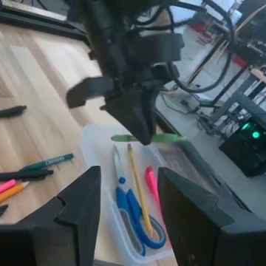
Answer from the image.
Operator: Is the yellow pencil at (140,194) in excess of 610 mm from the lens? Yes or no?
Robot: No.
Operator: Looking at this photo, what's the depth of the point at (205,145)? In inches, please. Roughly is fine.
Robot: It's 111 in away.
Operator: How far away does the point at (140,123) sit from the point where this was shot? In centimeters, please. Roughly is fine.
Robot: About 32 cm from the camera.
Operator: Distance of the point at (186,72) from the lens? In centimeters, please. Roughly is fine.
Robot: 380 cm, roughly.
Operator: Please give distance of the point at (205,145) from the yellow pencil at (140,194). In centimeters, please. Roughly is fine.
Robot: It's about 258 cm.
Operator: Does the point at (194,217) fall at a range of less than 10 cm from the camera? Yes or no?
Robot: Yes.
